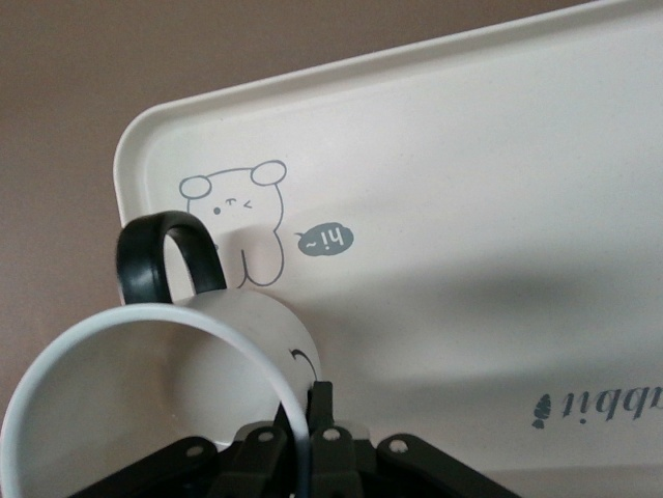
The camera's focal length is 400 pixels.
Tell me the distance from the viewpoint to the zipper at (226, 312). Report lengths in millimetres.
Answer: I don't see any zipper in this image.
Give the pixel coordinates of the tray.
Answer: (466, 208)
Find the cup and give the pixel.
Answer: (156, 375)
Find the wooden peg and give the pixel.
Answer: I can't tell, because I don't see any wooden peg.
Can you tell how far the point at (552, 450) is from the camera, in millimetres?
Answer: ~189 millimetres
